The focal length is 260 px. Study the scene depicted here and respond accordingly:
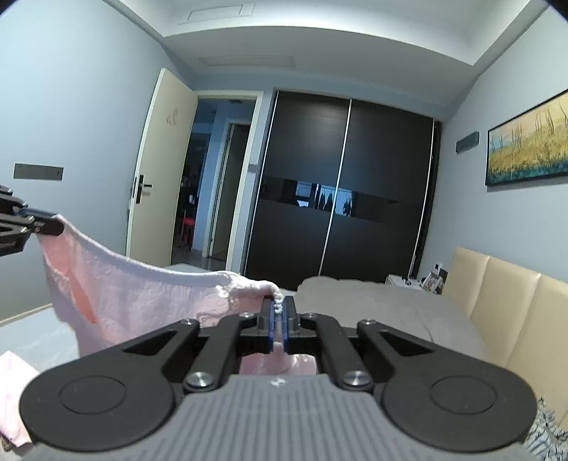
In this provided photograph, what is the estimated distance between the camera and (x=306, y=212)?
273.4 centimetres

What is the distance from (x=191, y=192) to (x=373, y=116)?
2395 millimetres

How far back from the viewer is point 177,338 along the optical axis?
76mm

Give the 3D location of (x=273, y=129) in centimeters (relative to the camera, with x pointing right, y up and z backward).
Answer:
(-5.9, 117.1, -271.7)

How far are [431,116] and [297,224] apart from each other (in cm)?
180.3

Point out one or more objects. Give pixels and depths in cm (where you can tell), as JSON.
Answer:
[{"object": "open door", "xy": [160, 170], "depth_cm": 242.2}, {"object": "grey bed", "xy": [373, 301], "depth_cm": 121.5}, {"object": "pink cloth", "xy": [142, 294]}, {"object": "beige padded headboard", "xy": [515, 312]}]

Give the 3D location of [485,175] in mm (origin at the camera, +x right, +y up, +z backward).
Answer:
(1326, 408, -1301)

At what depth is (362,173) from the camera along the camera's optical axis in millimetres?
2498

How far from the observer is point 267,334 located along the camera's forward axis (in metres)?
0.095

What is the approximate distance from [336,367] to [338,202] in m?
2.647

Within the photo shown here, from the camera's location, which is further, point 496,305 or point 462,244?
point 462,244

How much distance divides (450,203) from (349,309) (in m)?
1.497

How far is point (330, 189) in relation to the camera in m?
2.619

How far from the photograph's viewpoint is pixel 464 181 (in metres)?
1.672

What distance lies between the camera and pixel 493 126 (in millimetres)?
1180

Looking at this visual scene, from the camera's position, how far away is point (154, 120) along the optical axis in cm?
218.6

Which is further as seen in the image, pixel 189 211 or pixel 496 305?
pixel 189 211

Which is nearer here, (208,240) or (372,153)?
(372,153)
